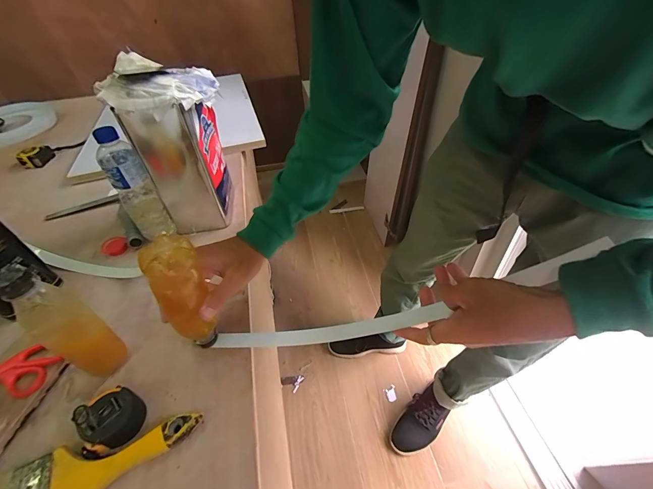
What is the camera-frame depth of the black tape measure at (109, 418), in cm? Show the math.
Opposite edges: (79, 437), (144, 402)
Physical size across the view: about 8.4 cm
Size in pixels = sqrt((144 - 79)^2 + (437 - 402)^2) = 74 px
Focal length: about 310 px
Depth = focal length * physical size / size in pixels = 310 * 8.4 / 74 = 35.2 cm
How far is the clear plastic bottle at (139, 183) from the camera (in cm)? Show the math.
Opposite edges: (100, 127), (160, 235)
Physical size across the view: about 21.5 cm
Size in pixels = sqrt((160 - 100)^2 + (235 - 127)^2) = 124 px
Depth = focal length * physical size / size in pixels = 310 * 21.5 / 124 = 53.8 cm
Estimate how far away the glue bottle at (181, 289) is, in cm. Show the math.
Opposite edges: (158, 235), (209, 345)
Physical size across the view: about 14.0 cm
Size in pixels = sqrt((209 - 158)^2 + (345 - 235)^2) = 121 px
Depth = focal length * physical size / size in pixels = 310 * 14.0 / 121 = 35.9 cm
